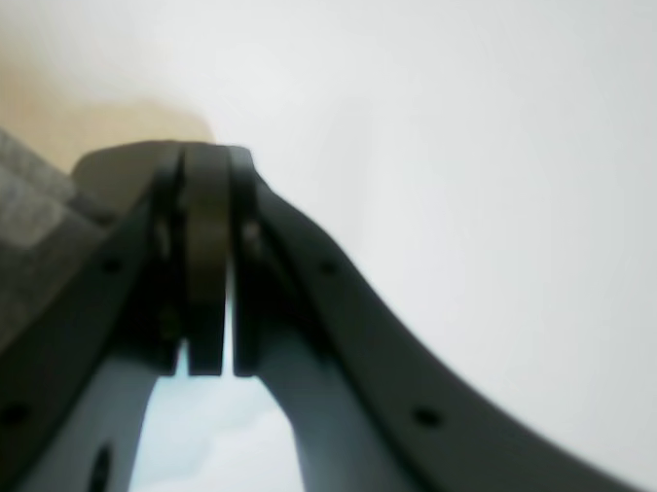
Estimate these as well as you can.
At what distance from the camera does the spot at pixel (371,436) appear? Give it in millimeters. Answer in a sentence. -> The distance between the lens and the spot at pixel (371,436) is 61 mm.
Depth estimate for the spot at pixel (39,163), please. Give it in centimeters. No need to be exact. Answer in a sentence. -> The spot at pixel (39,163) appears at a camera distance of 10 cm.
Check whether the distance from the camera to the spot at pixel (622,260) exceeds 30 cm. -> no
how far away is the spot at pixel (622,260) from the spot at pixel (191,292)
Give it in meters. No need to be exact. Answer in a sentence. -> The distance separating the spot at pixel (191,292) and the spot at pixel (622,260) is roughly 0.15 m.
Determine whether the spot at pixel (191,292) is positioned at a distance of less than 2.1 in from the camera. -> no
